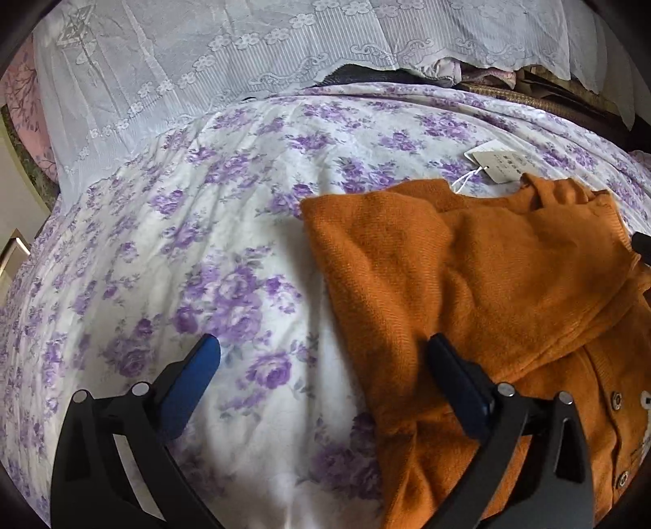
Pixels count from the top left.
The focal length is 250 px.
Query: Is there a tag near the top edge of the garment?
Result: Yes, there is a pale tag near its top edge.
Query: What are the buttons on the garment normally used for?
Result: They are used to fasten the garment closed.
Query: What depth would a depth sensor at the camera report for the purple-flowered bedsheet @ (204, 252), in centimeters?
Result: 16.2
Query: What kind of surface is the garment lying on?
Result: It is lying on white fabric with a purple floral print.
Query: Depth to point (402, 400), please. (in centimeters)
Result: 8.5
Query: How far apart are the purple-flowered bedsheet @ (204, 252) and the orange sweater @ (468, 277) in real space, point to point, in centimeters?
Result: 16.8
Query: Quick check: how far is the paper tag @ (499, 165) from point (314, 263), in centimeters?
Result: 22.2
